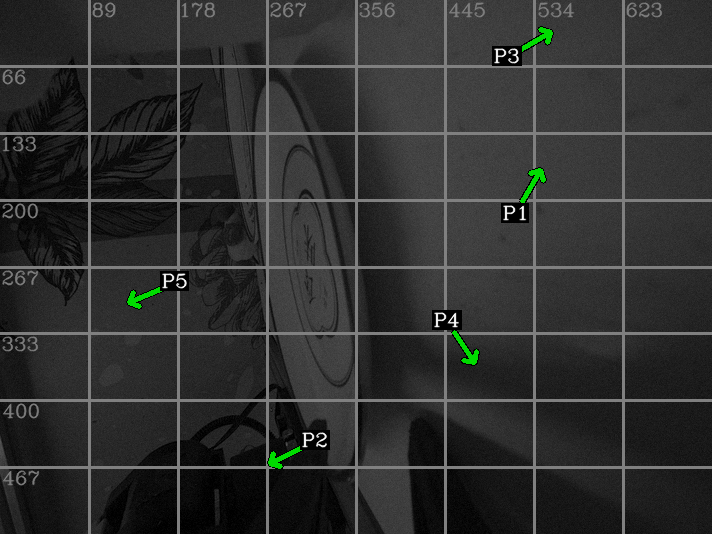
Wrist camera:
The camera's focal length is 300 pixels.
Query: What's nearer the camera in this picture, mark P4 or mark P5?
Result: Mark P4 is the nearer one.
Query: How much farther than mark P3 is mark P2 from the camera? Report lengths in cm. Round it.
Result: Close to 24 cm.
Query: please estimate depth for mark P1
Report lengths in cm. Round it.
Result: It's roughly 4 cm from the lens.
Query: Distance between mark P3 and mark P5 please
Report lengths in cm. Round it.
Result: They're about 61 cm apart.
